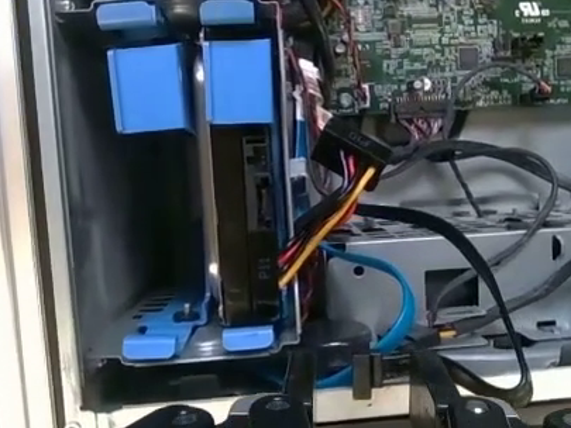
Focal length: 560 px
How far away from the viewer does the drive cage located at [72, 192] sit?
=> 18.5cm
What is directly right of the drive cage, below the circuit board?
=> Cables and a grey metal bracket
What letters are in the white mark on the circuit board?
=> UL
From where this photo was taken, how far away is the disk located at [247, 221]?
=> 18.6cm
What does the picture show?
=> The inside of an open computer case, with a metal drive cage holding blue plastic parts, a bundle of cables and a green circuit board.
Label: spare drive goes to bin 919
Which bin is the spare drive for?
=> Bin 919
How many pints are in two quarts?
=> Four pints
